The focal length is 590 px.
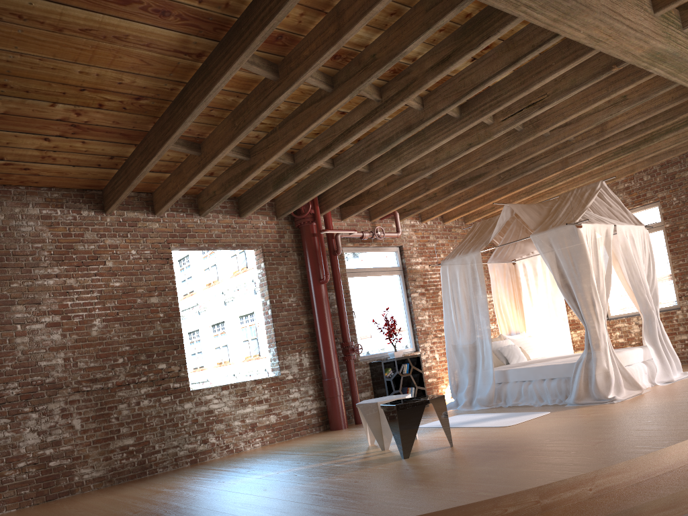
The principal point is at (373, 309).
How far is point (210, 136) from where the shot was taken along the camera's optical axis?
6061 millimetres

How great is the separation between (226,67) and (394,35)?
1.36m

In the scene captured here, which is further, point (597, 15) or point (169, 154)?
point (169, 154)

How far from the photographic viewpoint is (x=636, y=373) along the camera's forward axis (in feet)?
24.4

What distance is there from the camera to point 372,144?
683 centimetres

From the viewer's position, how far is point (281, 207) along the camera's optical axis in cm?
838

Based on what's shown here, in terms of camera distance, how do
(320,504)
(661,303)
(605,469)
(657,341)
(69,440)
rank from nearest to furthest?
(605,469)
(320,504)
(69,440)
(657,341)
(661,303)

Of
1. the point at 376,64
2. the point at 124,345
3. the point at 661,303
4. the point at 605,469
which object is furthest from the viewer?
the point at 661,303

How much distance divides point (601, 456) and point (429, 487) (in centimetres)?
124

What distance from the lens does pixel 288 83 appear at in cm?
494

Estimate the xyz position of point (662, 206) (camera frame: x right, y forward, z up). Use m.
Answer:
(4.68, 9.60, 1.66)

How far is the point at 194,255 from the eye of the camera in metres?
34.5

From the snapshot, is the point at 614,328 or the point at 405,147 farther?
the point at 614,328

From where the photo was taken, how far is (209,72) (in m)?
4.73

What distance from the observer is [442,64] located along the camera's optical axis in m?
5.19

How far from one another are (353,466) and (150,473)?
9.33 feet

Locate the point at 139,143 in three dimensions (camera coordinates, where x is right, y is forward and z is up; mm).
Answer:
(-2366, 5972, 1671)

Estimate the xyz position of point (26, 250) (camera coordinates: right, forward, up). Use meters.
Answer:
(-3.73, 6.36, 0.63)

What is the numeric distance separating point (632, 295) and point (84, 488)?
23.8 ft

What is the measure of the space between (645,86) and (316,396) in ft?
18.6

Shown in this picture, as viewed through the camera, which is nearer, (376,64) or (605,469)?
(605,469)

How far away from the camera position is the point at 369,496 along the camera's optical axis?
4143 mm

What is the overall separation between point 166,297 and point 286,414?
7.32 feet
